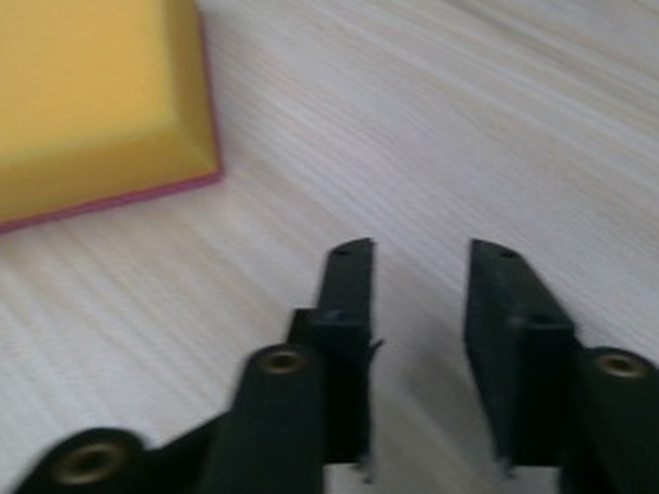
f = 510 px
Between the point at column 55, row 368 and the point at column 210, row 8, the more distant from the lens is the point at column 210, row 8.
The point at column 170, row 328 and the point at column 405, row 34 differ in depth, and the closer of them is the point at column 170, row 328.
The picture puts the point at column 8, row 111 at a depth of thirteen centimetres.
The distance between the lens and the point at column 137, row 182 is fourteen centimetres.
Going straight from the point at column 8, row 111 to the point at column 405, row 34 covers eleven centimetres.
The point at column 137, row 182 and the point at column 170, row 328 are four centimetres apart.
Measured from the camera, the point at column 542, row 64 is fifteen centimetres away.
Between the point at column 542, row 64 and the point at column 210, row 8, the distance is eleven centimetres.
